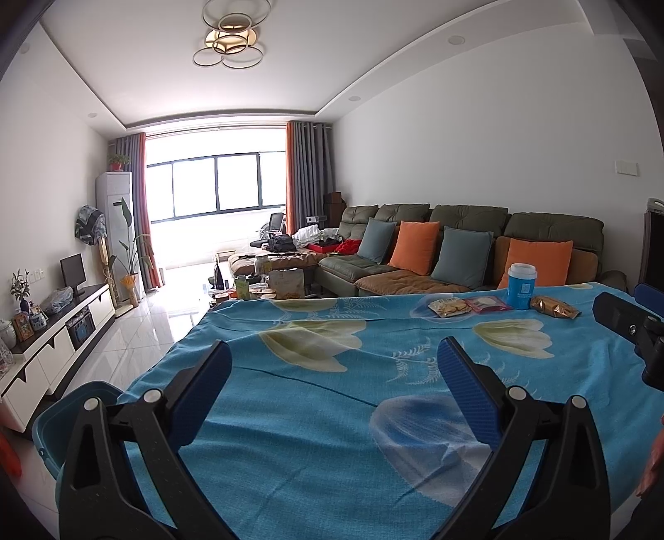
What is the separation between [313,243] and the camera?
2713mm

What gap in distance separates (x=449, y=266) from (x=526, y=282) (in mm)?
1159

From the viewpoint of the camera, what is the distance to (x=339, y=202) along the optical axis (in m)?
3.30

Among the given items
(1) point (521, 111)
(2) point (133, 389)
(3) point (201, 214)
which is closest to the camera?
(2) point (133, 389)

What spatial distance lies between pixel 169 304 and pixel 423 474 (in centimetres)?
288.2

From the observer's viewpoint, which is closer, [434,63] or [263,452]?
[263,452]

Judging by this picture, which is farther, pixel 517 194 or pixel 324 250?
pixel 324 250

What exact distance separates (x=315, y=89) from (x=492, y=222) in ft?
7.53

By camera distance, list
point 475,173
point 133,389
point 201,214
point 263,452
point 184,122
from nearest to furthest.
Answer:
point 263,452 < point 133,389 < point 475,173 < point 184,122 < point 201,214

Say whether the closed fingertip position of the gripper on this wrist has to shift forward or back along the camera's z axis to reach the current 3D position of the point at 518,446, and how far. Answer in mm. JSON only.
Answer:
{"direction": "back", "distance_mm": 92}

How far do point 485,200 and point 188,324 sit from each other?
2.49 m

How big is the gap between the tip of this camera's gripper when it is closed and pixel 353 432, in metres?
0.09

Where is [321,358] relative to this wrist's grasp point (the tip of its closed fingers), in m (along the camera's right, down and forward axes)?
(-0.014, 0.059, 0.122)

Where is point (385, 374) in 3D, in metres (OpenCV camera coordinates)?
(0.048, 0.101, 0.226)

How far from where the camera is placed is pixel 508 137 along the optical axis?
122.6 centimetres

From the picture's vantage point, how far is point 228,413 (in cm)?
17.3

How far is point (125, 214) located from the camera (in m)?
2.11

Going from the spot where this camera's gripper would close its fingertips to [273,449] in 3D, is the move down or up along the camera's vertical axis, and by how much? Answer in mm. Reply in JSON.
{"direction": "down", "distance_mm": 90}

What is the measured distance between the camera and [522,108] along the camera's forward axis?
1.05m

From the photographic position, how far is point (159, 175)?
133.36 inches

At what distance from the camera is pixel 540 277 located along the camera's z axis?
2.918 ft

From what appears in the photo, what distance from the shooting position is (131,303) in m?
2.16

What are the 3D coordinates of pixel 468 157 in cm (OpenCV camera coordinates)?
(98.7, -81.7, 157.9)

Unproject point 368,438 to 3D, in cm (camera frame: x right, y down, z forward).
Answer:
(2.3, 12.1, 15.1)

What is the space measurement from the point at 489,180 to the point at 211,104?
2923 millimetres

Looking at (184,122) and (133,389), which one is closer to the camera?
(133,389)

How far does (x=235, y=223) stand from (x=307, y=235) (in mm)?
2095
